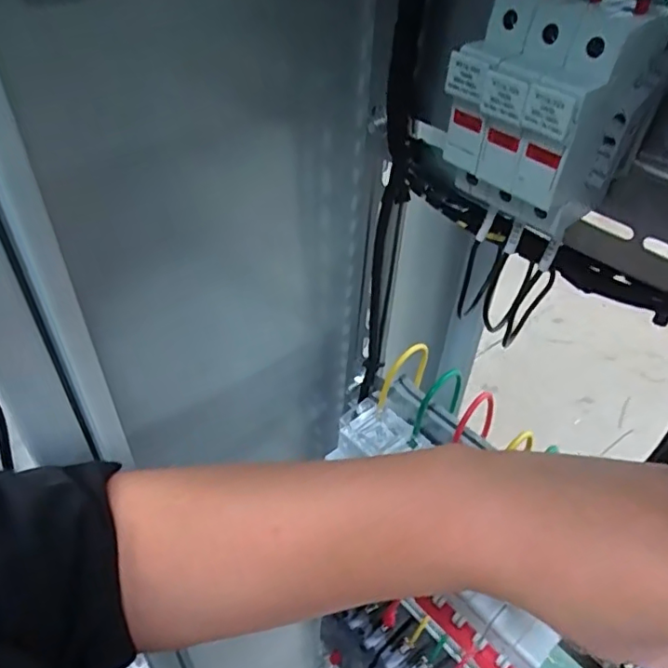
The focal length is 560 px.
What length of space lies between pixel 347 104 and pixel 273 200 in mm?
85

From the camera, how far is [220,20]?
267 millimetres

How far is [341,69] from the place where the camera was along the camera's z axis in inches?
13.23

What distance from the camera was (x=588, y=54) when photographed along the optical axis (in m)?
0.195

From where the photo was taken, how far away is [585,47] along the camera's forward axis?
0.195m

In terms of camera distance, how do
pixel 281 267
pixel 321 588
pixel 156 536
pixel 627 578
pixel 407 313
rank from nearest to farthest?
pixel 627 578, pixel 321 588, pixel 156 536, pixel 281 267, pixel 407 313

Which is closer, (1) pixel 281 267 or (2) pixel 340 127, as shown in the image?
(2) pixel 340 127

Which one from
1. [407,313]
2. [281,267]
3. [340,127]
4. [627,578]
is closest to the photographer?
[627,578]

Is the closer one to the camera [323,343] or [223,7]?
[223,7]

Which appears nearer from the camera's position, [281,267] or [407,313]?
[281,267]

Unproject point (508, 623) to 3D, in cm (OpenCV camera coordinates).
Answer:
(11.1, 18.4, 35.1)

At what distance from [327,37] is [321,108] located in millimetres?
46

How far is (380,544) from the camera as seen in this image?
21.1 centimetres

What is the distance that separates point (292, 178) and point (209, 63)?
0.108 meters

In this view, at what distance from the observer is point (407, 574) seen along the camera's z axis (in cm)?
21.1

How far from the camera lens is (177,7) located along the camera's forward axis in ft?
0.798

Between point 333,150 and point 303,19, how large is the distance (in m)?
0.093

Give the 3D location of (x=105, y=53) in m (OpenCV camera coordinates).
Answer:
(-0.099, -0.122, 0.248)

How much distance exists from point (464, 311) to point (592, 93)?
0.419 metres

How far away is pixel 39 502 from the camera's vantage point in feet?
0.756

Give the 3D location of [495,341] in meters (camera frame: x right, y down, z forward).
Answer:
(0.576, 0.029, 1.999)

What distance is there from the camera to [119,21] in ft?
0.757

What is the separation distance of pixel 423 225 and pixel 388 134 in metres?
0.260
